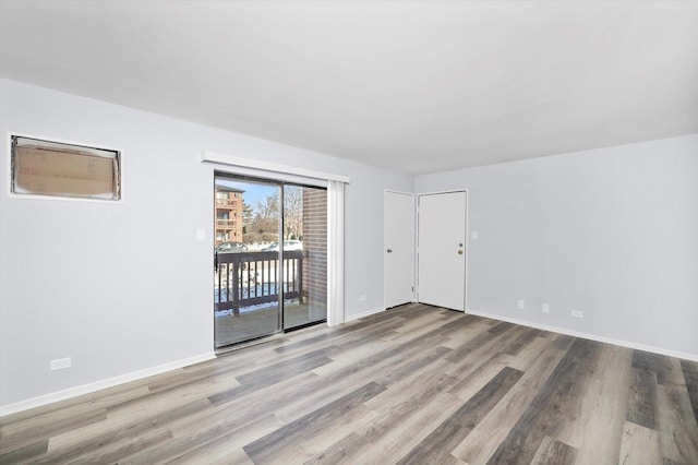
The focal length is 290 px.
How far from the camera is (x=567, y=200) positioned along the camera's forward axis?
3.97m

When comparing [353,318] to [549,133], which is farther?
[353,318]

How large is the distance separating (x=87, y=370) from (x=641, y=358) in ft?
18.0

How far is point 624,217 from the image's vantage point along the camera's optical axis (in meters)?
3.58

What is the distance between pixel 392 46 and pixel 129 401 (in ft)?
10.6

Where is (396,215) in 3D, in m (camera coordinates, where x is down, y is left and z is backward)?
(-0.31, -0.87, -5.30)

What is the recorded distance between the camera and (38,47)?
176 cm

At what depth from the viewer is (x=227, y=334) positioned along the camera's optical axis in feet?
11.7

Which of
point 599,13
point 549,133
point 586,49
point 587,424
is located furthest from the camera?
point 549,133

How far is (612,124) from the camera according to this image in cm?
293

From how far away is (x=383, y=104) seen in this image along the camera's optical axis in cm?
252

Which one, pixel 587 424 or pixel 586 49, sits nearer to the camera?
pixel 586 49

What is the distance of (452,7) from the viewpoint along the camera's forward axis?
4.63 feet

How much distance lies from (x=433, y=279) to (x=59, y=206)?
5.07 metres

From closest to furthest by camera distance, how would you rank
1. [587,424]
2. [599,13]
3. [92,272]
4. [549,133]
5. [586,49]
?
[599,13]
[586,49]
[587,424]
[92,272]
[549,133]

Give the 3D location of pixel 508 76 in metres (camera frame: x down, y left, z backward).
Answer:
(-1.09, -1.12, -2.04)

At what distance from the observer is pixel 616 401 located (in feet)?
7.80

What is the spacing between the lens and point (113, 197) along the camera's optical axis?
2586mm

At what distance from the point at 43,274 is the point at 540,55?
3.88 meters

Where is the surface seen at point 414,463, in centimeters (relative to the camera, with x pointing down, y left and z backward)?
(137, -39, -173)

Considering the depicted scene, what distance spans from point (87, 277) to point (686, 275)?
6.02m

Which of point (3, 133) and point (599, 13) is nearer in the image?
point (599, 13)

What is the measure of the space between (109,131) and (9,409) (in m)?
2.28
